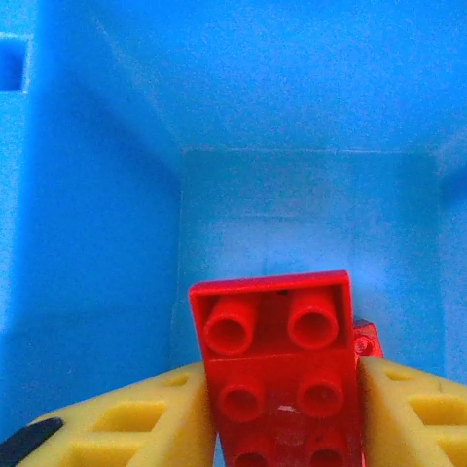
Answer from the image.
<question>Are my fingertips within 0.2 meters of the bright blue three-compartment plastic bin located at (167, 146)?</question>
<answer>Yes</answer>
